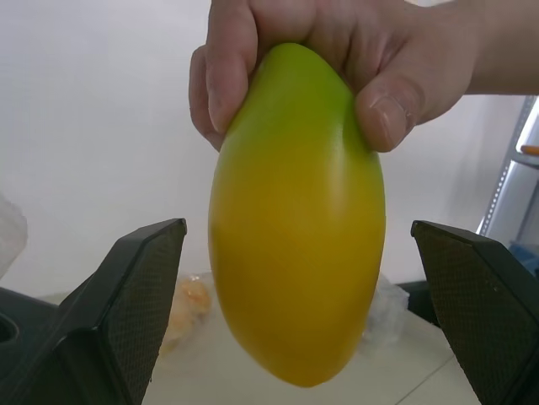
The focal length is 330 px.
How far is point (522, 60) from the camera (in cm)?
16.3
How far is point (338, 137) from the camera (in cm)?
9.6
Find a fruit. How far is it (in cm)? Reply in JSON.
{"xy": [296, 227], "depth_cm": 8.8}
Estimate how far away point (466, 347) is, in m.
0.08
